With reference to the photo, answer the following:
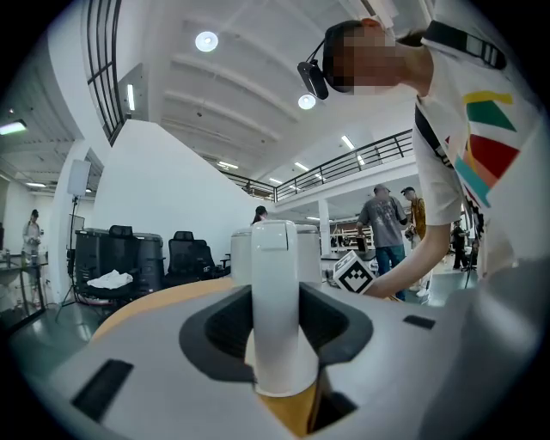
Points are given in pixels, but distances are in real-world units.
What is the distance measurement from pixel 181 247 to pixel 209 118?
19.645 ft

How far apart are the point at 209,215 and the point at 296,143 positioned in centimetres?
562.2

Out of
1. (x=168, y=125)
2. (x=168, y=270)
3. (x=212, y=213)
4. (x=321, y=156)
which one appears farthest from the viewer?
(x=321, y=156)

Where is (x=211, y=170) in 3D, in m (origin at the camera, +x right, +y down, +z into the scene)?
(-1.611, -1.290, 3.023)

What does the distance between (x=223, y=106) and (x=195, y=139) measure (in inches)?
101.07

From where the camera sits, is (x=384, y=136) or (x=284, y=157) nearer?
(x=384, y=136)

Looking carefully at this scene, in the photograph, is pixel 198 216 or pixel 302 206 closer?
pixel 198 216

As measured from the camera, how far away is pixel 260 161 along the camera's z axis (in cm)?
798.8

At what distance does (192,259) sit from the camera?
6.699ft

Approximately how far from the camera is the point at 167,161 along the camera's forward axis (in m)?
2.25

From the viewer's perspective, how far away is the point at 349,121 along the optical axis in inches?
160.14

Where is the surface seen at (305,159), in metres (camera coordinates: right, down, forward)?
(1.784, -3.582, 7.055)

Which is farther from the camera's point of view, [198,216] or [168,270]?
[198,216]

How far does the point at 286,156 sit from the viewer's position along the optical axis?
6.65 m

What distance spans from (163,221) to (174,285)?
4.543 feet

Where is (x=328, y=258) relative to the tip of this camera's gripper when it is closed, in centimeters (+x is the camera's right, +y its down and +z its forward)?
(76.6, 48.5, 164.3)

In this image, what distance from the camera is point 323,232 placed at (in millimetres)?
4478

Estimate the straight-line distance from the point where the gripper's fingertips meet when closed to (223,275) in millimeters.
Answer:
2370

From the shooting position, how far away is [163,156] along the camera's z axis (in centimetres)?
220.1

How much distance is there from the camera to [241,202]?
11.614ft

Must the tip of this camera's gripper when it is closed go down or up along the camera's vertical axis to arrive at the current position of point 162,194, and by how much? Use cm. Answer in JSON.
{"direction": "up", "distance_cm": 59.2}

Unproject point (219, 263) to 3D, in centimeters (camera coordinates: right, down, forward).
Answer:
(-126.6, 97.9, 277.7)

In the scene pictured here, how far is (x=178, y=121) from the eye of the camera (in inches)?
169.61

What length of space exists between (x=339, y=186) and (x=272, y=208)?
11.225 feet

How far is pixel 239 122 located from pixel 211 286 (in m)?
6.88

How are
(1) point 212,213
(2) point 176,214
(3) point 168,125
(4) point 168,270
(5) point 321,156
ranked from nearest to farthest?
(4) point 168,270 < (2) point 176,214 < (1) point 212,213 < (3) point 168,125 < (5) point 321,156

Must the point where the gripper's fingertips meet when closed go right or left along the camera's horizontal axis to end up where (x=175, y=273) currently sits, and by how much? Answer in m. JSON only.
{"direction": "left", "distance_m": 1.667}
